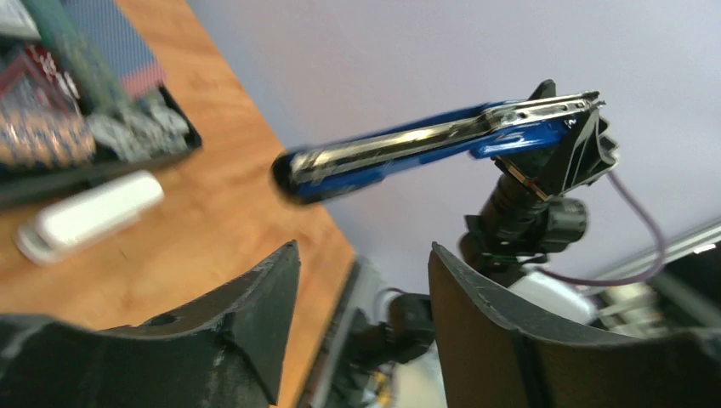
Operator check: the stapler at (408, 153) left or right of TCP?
Right
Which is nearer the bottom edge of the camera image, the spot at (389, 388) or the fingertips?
The spot at (389, 388)
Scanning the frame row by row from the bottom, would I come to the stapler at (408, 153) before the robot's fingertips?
No
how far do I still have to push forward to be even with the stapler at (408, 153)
7.5 centimetres
